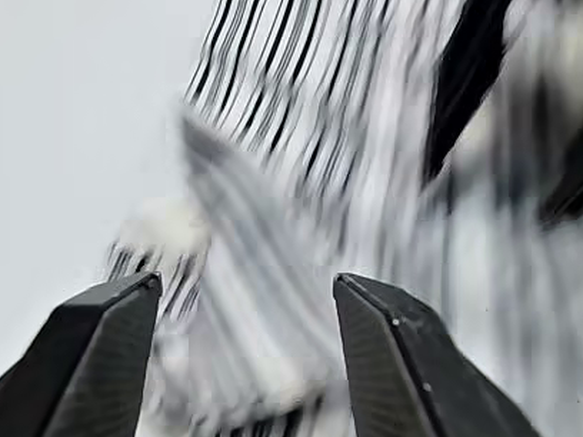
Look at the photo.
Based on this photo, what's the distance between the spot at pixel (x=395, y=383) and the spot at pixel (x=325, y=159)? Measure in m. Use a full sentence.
As the crow flies, the spot at pixel (x=395, y=383) to the spot at pixel (x=325, y=159) is 0.142m.
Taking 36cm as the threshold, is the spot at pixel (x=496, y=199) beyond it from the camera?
No
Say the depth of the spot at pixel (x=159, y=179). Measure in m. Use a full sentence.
The range from the camera to the spot at pixel (x=159, y=179) is 0.215m.
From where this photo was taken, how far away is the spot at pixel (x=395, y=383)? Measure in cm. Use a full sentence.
The distance from the camera to the spot at pixel (x=395, y=383) is 6.4cm.
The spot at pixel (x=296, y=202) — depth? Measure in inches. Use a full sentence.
Seen from the camera, the spot at pixel (x=296, y=202) lies at a depth of 7.3in.
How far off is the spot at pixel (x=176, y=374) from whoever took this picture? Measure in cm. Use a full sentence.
From the lens, the spot at pixel (x=176, y=374) is about 15.0cm away.
